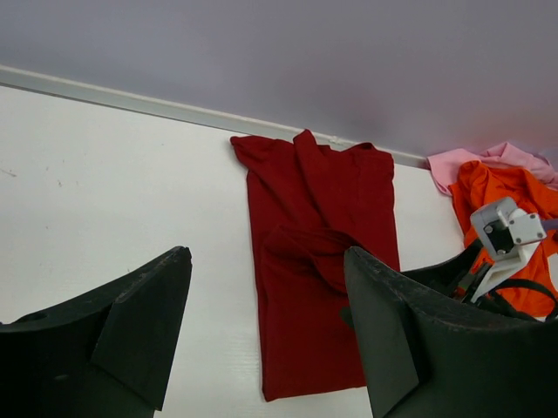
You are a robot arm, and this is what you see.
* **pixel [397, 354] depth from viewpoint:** 9 cm
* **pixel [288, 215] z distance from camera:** 51 cm
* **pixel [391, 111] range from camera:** 58 cm
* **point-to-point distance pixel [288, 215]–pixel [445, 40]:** 32 cm
